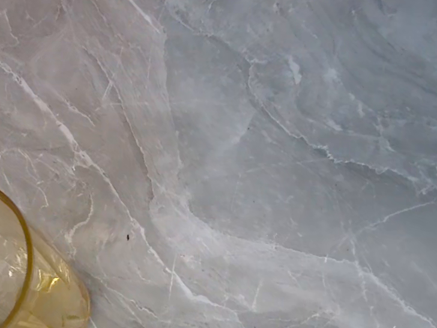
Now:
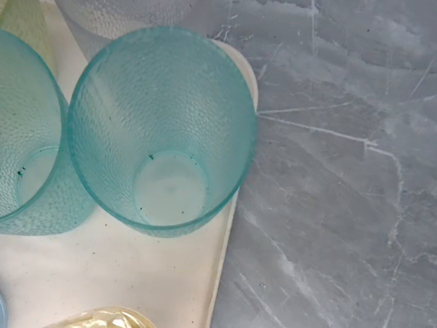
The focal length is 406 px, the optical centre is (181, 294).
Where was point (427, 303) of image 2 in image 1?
out of view
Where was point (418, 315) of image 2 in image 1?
out of view
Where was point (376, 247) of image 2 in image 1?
out of view
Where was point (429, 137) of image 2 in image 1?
out of view
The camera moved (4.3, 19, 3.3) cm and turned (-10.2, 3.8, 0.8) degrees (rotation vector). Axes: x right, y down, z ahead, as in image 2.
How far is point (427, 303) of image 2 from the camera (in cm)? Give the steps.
In image 1: out of view, so can't triangulate
Depth by eye ≈ 28.8 cm
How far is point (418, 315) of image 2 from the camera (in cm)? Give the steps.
In image 1: out of view, so can't triangulate
Depth by eye ≈ 28.8 cm
